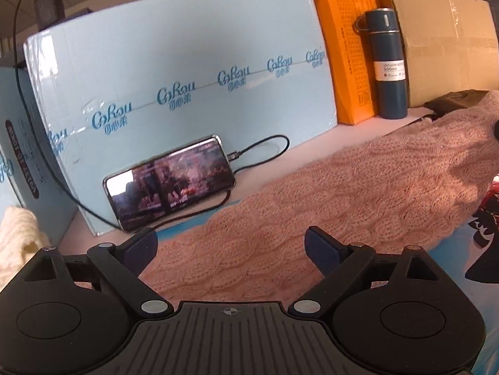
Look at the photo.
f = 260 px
Operator: If a hook dragged the pale blue box seen at x=137, y=80 horizontally until it lined up with the picture's centre, would it move right or left?
Robot: Right
Operator: With the gripper at the image centre, which of its sides is more likely to bump the pale blue box seen at x=137, y=80, left or right?
Robot: Left
